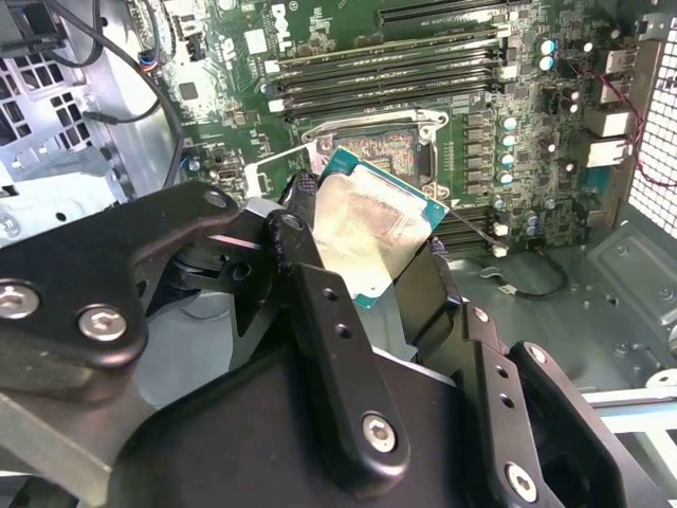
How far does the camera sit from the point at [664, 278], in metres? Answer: about 0.236 metres
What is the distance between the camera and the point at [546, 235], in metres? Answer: about 0.337 metres
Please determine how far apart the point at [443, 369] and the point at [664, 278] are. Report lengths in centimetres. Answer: about 20.8 centimetres
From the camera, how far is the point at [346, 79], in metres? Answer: about 0.274 metres
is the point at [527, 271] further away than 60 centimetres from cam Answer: no
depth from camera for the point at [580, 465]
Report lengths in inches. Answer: about 3.4 inches
